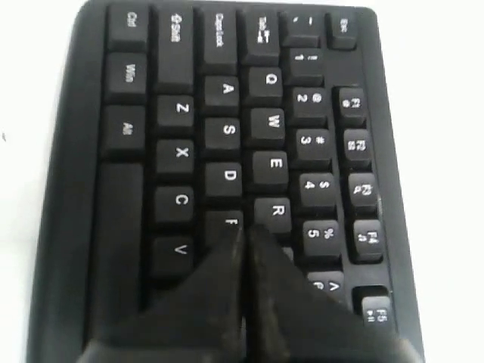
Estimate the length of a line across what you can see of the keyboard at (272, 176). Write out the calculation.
Actual span ≈ 14.3 cm
Opposite edges: (48, 182), (398, 174)
Span in the image = √((398 - 48)² + (182 - 174)²) = 350 px
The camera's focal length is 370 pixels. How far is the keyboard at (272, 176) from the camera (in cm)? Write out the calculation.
Distance from the camera = focal length × actual span / span in the image = 370 × 14.3 / 350 = 15.1 cm
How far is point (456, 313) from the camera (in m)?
0.170
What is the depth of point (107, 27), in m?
0.163
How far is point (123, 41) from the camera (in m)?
0.158
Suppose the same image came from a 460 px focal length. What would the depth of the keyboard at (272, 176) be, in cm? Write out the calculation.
Distance from the camera = focal length × actual span / span in the image = 460 × 14.3 / 350 = 18.8 cm
